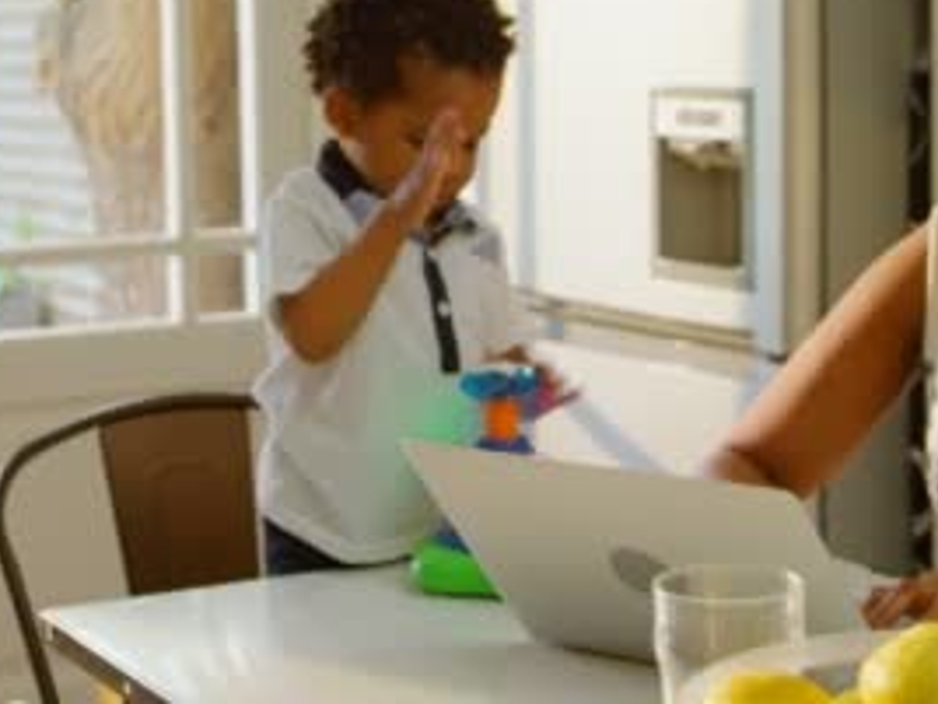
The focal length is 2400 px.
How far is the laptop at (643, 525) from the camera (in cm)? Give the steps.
Opposite edges: (449, 524), (874, 581)
Actual size ≈ 27.7 cm
Apparent size = √((874 - 449)² + (581 - 524)²) = 429 px
Distance from the camera = focal length × actual size / apparent size = 2400 × 27.7 / 429 = 155.0 cm
